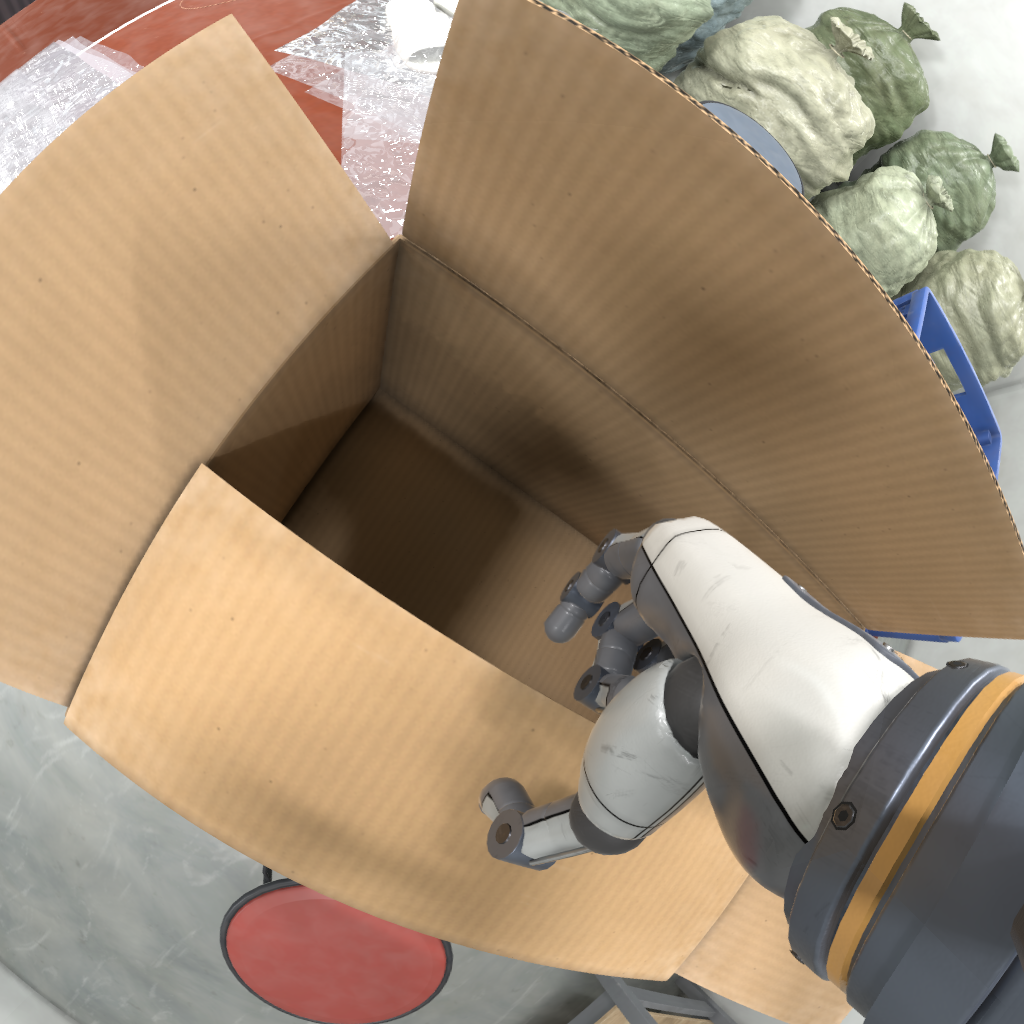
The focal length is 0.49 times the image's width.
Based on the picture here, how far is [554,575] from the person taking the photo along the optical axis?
0.455 meters

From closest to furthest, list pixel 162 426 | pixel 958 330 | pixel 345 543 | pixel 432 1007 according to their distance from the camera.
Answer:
1. pixel 162 426
2. pixel 345 543
3. pixel 432 1007
4. pixel 958 330

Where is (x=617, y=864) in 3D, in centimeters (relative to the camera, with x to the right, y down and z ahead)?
(5.4, 18.0, 20.6)

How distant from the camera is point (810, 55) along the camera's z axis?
850 mm

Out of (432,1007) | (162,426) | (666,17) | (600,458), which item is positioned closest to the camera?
(162,426)

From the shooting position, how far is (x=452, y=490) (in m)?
0.434

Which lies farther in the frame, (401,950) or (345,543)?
(401,950)

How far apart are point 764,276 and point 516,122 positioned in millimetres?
90

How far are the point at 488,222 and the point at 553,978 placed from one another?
1.714m

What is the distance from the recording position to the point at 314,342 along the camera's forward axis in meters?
0.206

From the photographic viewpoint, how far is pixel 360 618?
185mm

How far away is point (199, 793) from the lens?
15.7cm

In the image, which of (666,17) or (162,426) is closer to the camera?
(162,426)

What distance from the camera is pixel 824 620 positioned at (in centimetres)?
7.9

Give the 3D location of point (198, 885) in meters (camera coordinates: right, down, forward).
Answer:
(-0.756, 0.900, 0.791)

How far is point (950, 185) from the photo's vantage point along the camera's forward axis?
3.555 ft

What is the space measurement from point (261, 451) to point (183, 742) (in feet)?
0.487

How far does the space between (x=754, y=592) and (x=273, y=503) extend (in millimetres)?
321

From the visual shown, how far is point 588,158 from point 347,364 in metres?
0.200

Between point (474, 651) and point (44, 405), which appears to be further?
point (474, 651)

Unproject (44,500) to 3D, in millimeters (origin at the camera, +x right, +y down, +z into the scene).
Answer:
(-171, -4, 125)

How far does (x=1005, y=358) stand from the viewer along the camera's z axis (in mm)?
1101

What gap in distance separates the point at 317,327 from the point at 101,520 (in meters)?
0.123
